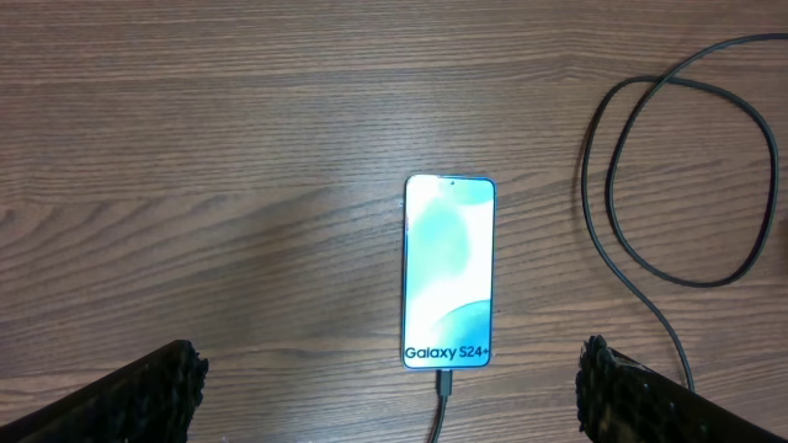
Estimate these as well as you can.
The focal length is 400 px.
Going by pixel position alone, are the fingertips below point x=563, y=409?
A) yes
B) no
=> B
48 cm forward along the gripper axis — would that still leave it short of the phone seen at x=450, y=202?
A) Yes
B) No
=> B
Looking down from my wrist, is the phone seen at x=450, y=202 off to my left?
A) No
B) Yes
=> A
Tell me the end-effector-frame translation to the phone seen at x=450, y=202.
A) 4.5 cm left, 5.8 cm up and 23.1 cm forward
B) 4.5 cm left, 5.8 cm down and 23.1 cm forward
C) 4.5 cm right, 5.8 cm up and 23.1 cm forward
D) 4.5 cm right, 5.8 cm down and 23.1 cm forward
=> D
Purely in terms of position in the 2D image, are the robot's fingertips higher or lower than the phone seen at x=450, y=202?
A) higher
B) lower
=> B
